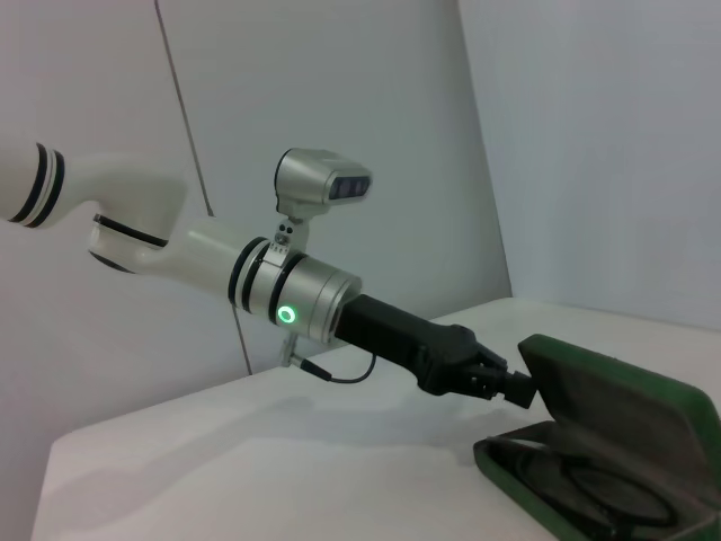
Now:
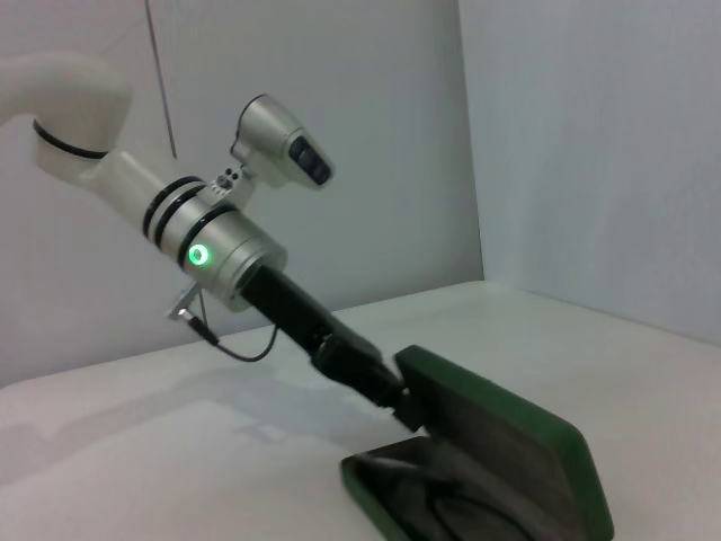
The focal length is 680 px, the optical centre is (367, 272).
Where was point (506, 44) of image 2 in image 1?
[515, 68]
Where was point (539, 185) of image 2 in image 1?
[559, 199]
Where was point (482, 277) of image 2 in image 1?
[511, 294]
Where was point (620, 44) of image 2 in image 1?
[626, 58]
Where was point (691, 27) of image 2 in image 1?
[693, 36]
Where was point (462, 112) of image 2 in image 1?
[477, 136]
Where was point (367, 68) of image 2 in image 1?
[383, 102]
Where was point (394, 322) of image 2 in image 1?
hidden
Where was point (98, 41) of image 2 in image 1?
[130, 100]
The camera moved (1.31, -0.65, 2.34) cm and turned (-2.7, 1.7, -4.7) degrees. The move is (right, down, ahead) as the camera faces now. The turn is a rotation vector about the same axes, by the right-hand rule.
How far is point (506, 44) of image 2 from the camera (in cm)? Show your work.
In image 1: (515, 68)
Lens distortion: small
Without the rotation = (515, 68) rotated by (2.7, -1.7, 4.7) degrees = (514, 46)
Parallax in x = 514 − 506 = 8 px, too small to triangulate
Estimated depth ≈ 74.2 cm
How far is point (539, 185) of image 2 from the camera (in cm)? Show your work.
In image 1: (559, 199)
Lens distortion: small
Without the rotation = (559, 199) rotated by (2.7, -1.7, 4.7) degrees = (545, 182)
Parallax in x = 545 − 539 = 6 px, too small to triangulate
Estimated depth ≈ 74.7 cm
